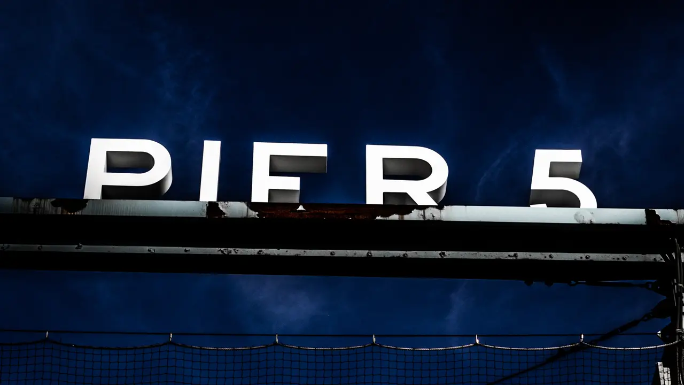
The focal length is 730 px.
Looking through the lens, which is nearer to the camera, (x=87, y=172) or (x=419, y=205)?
(x=419, y=205)

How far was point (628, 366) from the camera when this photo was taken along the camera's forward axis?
23156 millimetres

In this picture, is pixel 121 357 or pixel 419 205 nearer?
pixel 419 205

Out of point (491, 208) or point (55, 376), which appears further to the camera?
point (55, 376)

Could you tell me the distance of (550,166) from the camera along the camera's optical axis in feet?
37.8

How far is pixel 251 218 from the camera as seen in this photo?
902 centimetres

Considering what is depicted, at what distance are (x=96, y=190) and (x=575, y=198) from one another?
23.3 ft

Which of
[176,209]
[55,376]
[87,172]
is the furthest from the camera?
[55,376]

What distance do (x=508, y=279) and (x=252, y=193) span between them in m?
4.01

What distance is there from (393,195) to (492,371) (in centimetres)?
2005

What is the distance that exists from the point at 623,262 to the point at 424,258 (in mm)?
2657

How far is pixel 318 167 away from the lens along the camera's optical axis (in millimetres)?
11734

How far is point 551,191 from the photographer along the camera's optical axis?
444 inches

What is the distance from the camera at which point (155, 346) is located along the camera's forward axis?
32.2 ft

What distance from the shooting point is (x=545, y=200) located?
1135cm

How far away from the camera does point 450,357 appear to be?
29812 millimetres

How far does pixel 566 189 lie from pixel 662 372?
2.96m

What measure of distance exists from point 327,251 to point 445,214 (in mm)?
1632

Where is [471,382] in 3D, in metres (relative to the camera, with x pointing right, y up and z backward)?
(1.94, -2.86, -11.00)

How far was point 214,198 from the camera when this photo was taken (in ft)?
36.0

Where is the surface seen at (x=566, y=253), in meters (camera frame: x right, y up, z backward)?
(3.01, -0.81, -9.81)

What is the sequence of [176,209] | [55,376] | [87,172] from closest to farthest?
[176,209] → [87,172] → [55,376]

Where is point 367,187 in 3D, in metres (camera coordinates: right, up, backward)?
(0.38, 0.07, -11.00)
